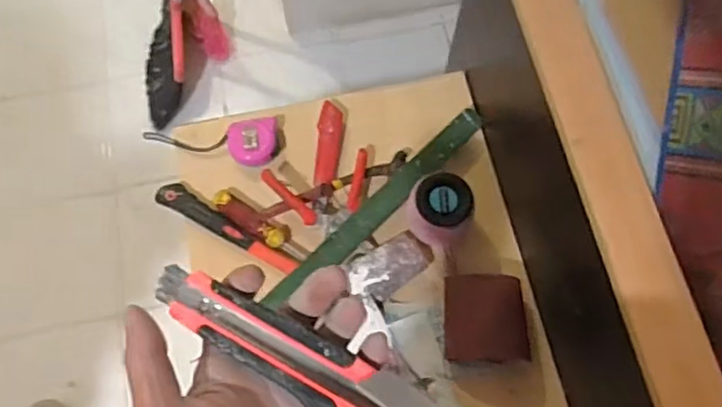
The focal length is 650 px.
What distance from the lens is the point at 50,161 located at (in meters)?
1.549

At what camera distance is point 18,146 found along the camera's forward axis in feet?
5.154

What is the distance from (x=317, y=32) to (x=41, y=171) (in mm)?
730

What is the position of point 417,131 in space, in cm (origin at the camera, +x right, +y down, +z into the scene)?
(7.8, -10.0, 89.7)

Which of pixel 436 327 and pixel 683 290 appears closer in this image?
pixel 683 290

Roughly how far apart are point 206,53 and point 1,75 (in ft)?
1.739

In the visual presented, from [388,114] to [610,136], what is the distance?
363mm

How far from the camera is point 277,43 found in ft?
5.588

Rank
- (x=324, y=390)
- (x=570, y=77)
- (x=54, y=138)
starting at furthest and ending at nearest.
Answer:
(x=54, y=138) → (x=570, y=77) → (x=324, y=390)

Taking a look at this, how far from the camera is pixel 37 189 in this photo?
1511 mm

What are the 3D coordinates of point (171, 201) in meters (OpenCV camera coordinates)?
(-0.250, -0.003, 0.866)

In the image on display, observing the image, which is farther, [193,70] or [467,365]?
[193,70]

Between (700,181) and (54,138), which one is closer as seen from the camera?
(700,181)

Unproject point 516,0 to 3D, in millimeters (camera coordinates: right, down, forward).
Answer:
(163, -212, 669)

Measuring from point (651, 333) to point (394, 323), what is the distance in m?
0.335

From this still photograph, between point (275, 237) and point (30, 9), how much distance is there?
1314mm

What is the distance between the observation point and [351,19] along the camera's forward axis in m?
1.574

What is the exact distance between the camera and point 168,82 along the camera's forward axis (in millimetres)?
1637

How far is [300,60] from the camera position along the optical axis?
1.692 metres

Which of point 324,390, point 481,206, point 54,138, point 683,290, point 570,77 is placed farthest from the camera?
point 54,138

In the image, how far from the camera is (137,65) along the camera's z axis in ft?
5.442

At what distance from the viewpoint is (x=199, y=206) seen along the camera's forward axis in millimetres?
866

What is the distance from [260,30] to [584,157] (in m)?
1.246
